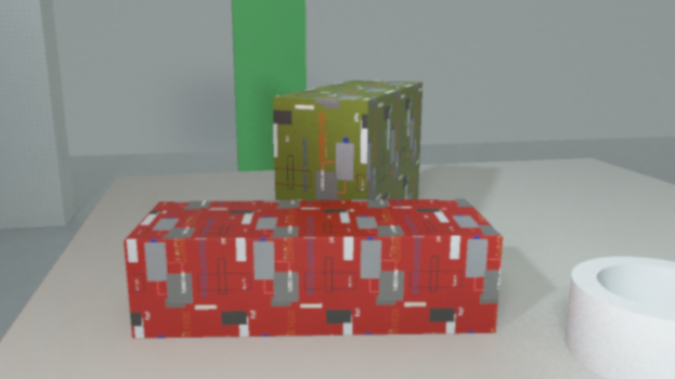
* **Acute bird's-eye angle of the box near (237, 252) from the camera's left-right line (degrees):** 3
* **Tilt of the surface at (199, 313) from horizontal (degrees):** 90
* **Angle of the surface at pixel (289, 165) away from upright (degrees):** 0
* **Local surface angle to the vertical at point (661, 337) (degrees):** 0
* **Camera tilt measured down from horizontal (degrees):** 14
